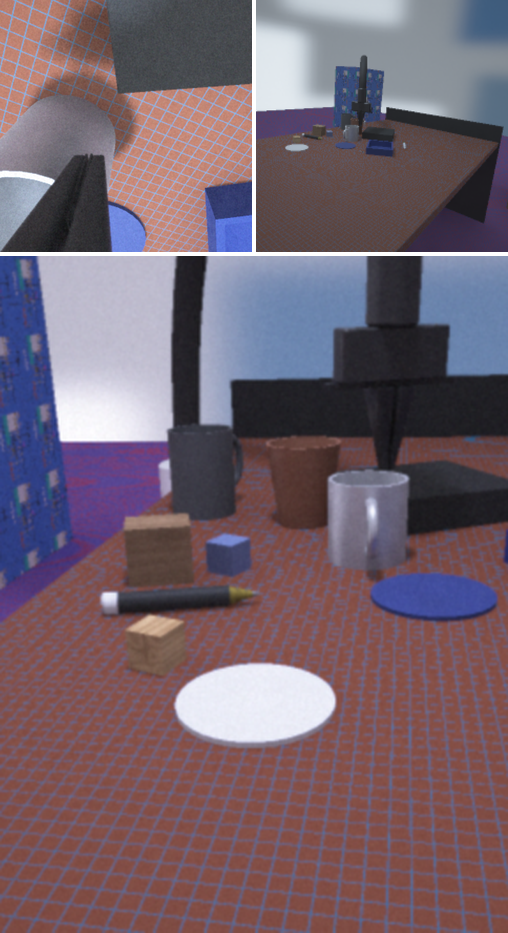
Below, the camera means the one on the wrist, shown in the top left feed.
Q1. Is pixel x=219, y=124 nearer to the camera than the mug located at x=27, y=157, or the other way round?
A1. The mug located at x=27, y=157

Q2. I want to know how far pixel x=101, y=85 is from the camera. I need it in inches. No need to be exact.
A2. 7 in

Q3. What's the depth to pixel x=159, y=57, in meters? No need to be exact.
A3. 0.11 m

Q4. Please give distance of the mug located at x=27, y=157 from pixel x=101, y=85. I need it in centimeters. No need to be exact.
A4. 7 cm

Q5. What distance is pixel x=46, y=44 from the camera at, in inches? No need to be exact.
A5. 6 in

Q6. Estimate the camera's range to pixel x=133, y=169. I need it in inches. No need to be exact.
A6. 8 in

